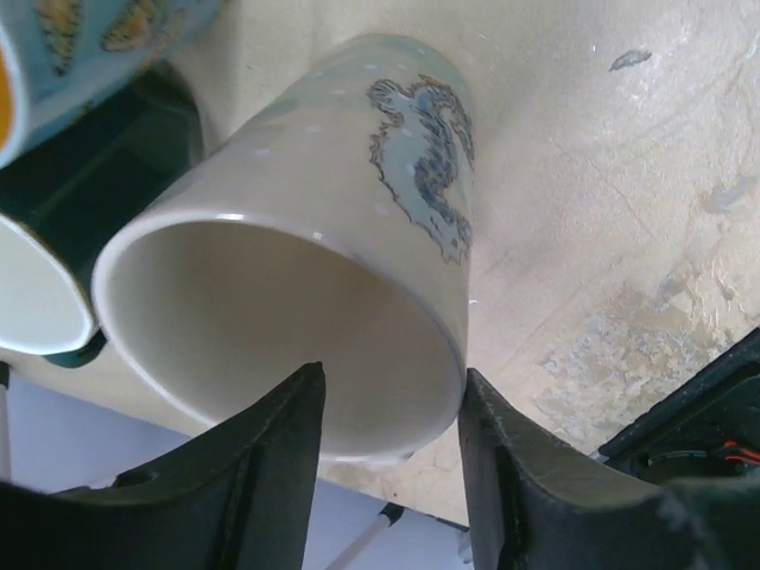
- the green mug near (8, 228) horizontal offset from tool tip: 0.117 m to the left
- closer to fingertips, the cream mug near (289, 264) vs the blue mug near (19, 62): the cream mug
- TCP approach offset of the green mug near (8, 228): 0.037 m
